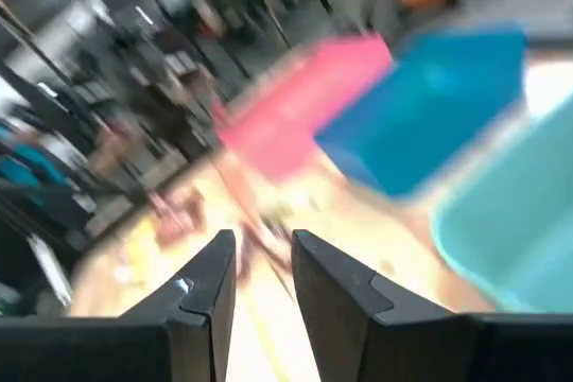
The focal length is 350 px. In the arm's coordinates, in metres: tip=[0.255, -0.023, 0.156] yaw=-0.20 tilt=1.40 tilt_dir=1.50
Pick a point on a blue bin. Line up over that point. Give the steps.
Blue bin: pixel (395, 143)
Spot straight below the gripper: below the image
Gap right in the image ≈ 0.066 m
Gap up in the image ≈ 0.183 m
Image right, in the arm's axes = (cos(yaw), sin(yaw)) = (cos(-0.20), sin(-0.20)) = (0.980, -0.199)
Image up, in the arm's axes = (-sin(yaw), cos(yaw)) = (0.199, 0.980)
Move = gap right × image right + gap up × image up = 0.066 × (0.980, -0.199) + 0.183 × (0.199, 0.980) = (0.101, 0.166) m
Goal = tip + move = (0.255, -0.023) + (0.101, 0.166) = (0.356, 0.143) m
Distance to move = √(0.101² + 0.166²) = 0.194 m
Lined up to begin with (within 0.02 m)? 0.194 ≥ 0.02, so no
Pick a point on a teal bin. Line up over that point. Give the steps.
Teal bin: pixel (506, 229)
Spot straight below the gripper: below the image
Gap right in the image ≈ 0.088 m
Gap up in the image ≈ 0.083 m
Image right, in the arm's axes = (cos(yaw), sin(yaw)) = (cos(-0.20), sin(-0.20)) = (0.980, -0.199)
Image up, in the arm's axes = (-sin(yaw), cos(yaw)) = (0.199, 0.980)
Move = gap right × image right + gap up × image up = 0.088 × (0.980, -0.199) + 0.083 × (0.199, 0.980) = (0.103, 0.064) m
Goal = tip + move = (0.255, -0.023) + (0.103, 0.064) = (0.358, 0.041) m
Distance to move = √(0.103² + 0.064²) = 0.121 m
Lined up to begin with (within 0.02 m)? 0.121 ≥ 0.02, so no
